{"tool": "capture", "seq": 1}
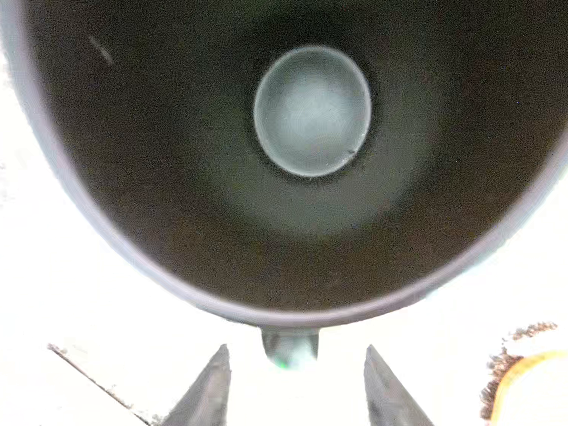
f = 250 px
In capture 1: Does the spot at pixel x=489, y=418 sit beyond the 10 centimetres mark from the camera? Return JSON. {"value": true}
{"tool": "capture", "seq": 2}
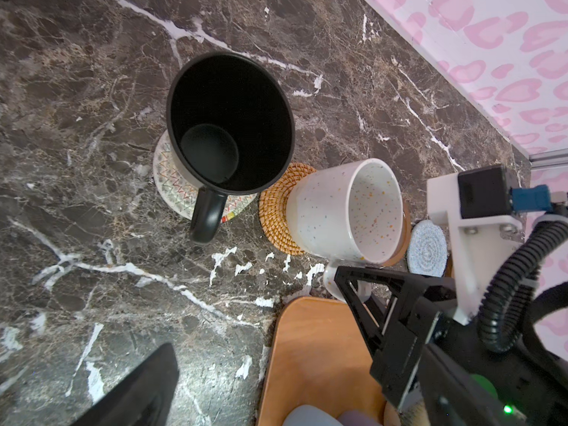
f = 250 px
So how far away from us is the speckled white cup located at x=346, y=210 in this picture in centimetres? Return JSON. {"value_cm": 20.5}
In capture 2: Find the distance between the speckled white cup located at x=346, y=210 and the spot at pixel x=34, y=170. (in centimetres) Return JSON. {"value_cm": 24.9}
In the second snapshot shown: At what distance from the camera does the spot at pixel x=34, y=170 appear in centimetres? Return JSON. {"value_cm": 20.9}
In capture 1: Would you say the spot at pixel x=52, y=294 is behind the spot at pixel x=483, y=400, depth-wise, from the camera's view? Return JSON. {"value": true}
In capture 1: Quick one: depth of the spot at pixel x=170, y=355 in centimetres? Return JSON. {"value_cm": 18.7}
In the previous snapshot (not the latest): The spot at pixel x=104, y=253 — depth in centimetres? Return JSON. {"value_cm": 17.8}
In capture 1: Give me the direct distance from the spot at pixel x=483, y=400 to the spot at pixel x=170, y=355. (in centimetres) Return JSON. {"value_cm": 21.3}
